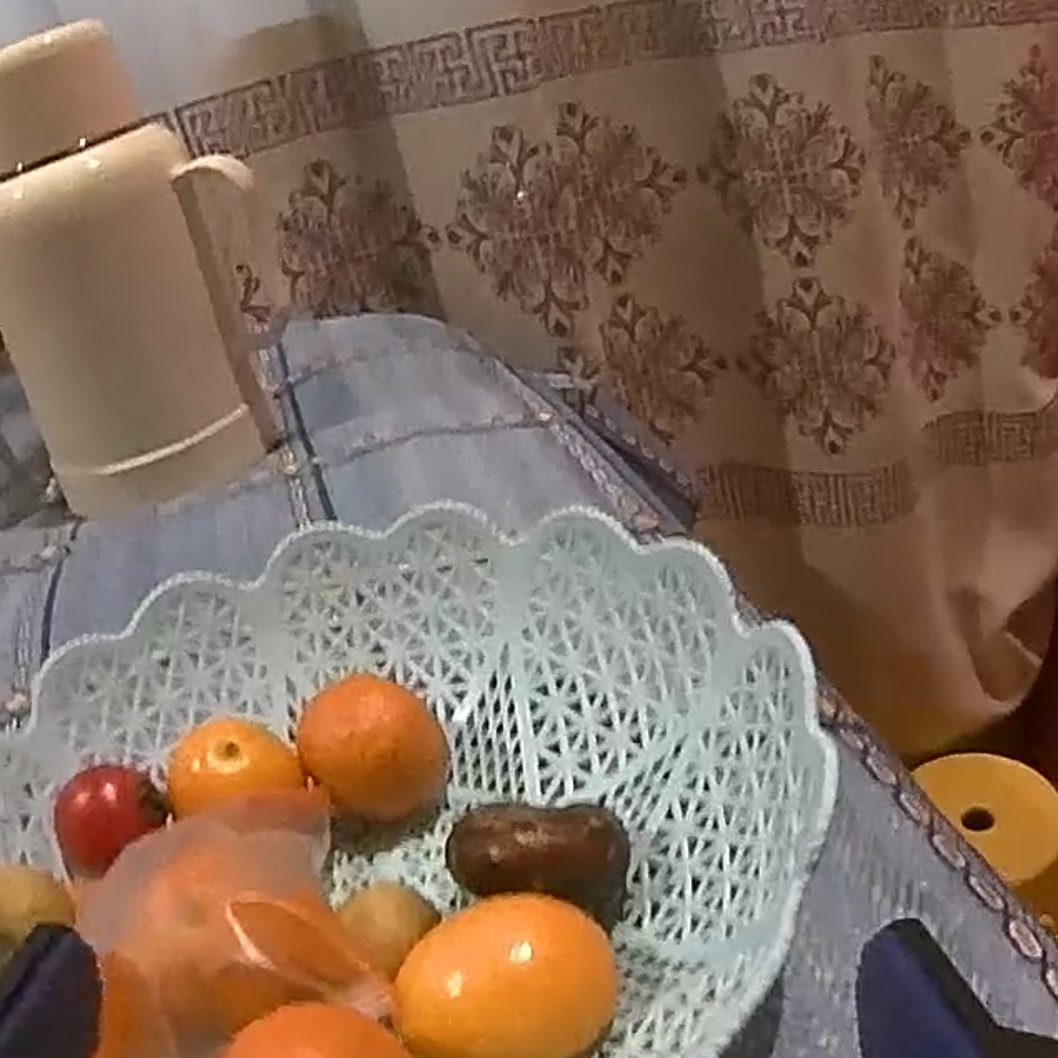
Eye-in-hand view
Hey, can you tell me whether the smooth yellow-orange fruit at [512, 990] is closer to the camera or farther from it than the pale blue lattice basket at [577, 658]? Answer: closer
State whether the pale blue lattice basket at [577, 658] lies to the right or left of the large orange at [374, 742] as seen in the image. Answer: right
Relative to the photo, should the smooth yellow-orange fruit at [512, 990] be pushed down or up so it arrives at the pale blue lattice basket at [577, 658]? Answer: up
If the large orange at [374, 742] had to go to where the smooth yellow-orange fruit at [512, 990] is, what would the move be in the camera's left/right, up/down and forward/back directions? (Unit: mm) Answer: 31 right, 40 down, 72 back
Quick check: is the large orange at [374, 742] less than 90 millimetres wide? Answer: Yes
